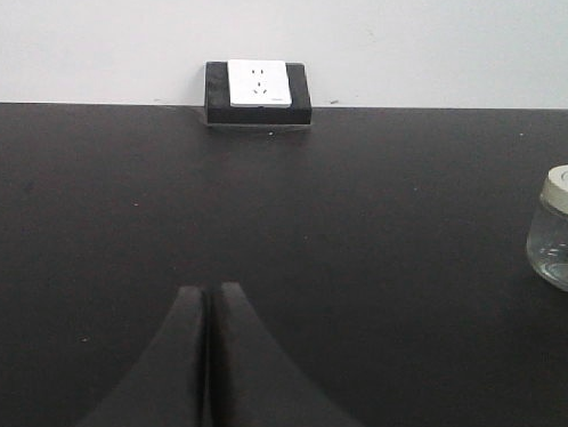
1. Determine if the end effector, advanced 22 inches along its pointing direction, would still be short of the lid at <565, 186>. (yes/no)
No
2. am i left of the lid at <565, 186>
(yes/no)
Yes
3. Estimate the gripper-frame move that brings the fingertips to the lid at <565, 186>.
10.2 inches to the right, 3.2 inches down, 10.7 inches forward
